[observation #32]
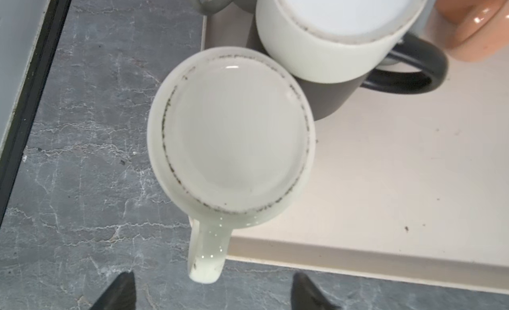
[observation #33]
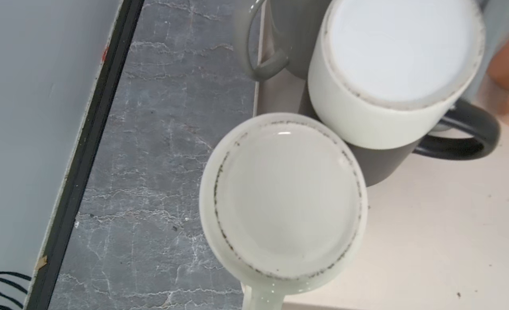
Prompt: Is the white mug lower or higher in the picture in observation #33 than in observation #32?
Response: lower

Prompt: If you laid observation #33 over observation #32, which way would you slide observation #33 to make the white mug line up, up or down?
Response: up

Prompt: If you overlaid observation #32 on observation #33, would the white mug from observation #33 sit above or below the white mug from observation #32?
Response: below

